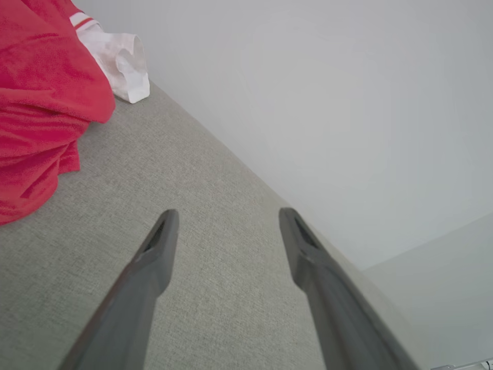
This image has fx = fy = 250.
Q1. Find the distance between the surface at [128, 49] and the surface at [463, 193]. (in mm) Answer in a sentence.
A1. The distance of the surface at [128, 49] from the surface at [463, 193] is about 821 millimetres.

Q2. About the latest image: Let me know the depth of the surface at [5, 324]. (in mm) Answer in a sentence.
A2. As far as I can tell, the surface at [5, 324] is 124 millimetres from the camera.

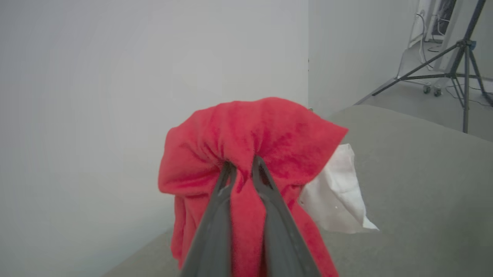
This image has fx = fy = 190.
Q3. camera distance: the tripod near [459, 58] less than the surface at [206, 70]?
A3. no

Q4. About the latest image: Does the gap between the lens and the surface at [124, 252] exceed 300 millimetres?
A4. yes

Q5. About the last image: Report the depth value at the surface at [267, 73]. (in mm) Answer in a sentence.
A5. Along the camera's viewing axis, the surface at [267, 73] is 552 millimetres out.

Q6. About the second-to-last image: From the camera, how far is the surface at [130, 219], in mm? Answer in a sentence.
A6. Seen from the camera, the surface at [130, 219] lies at a depth of 208 millimetres.

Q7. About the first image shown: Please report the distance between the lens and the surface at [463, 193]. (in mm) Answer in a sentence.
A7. Seen from the camera, the surface at [463, 193] lies at a depth of 684 millimetres.

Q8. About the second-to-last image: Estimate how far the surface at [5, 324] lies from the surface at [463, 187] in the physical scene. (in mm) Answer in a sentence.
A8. The surface at [463, 187] and the surface at [5, 324] sit about 873 millimetres from each other.

